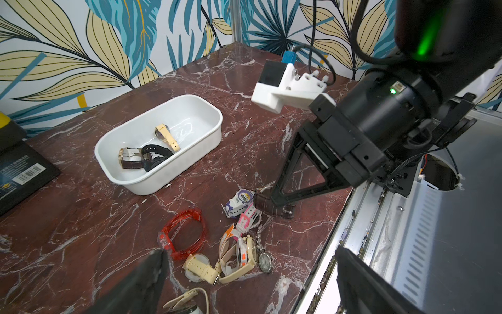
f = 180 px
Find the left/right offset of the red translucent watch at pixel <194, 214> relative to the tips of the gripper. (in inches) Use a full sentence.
The lateral move that lines the hand up with the red translucent watch at pixel <194, 214> is 4 in to the left.

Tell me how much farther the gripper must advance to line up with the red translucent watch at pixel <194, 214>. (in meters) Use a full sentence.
The remaining forward travel before the fingers are even with the red translucent watch at pixel <194, 214> is 0.17 m.

